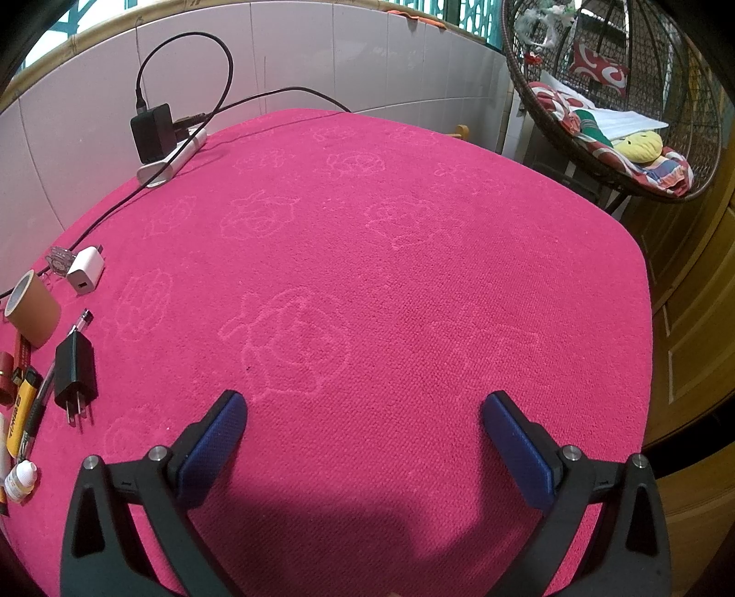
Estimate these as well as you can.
[request] Along the viewing direction, how far away is pixel <162, 245>, in centimeters? Roughly is fine.
[reply] 18 centimeters.
[request] Along the viewing direction, how far away is pixel <261, 532>, in centimeters? Roughly is fine.
[reply] 8 centimeters.
[request] Along the viewing direction, how far away is pixel <460, 312>, in centimeters? Roughly is fine.
[reply] 14 centimeters.
[request] Along the viewing direction, how far away is pixel <479, 156>, in centimeters? Roughly is fine.
[reply] 27 centimeters.
